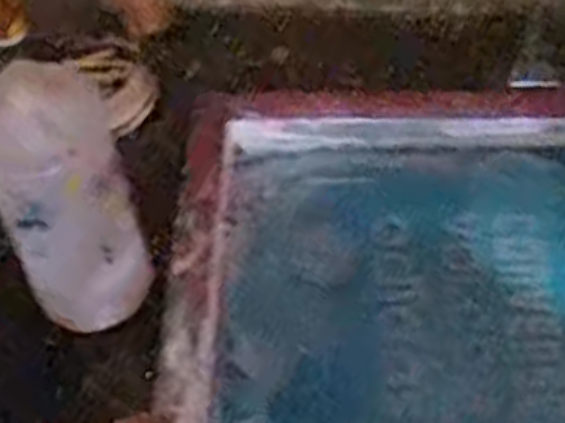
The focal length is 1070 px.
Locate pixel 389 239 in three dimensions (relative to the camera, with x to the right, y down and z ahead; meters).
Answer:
(0.082, 0.022, 0.824)

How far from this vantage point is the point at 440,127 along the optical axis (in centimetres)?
85.7

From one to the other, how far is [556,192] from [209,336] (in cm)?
29.5

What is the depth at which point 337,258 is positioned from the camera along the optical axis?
0.818 meters

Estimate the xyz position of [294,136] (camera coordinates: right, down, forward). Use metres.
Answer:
(0.009, -0.060, 0.862)

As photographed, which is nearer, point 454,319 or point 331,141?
point 454,319

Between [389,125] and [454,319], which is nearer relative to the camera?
[454,319]

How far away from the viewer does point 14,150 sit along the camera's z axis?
638 millimetres

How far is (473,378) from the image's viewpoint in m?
0.746

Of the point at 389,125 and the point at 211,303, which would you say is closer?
the point at 211,303

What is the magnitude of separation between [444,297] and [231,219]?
0.174 m

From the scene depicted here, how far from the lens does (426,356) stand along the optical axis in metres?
0.762

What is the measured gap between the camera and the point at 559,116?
0.848 m

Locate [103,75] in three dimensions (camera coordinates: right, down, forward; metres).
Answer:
(-0.148, -0.113, 0.901)

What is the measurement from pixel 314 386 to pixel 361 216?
144mm

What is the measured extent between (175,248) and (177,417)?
131mm

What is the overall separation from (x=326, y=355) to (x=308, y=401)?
1.44 inches

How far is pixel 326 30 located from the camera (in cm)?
94.6

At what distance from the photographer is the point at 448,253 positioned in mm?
815

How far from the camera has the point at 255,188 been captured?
2.794 feet

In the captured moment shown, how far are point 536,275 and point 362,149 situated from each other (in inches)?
6.82
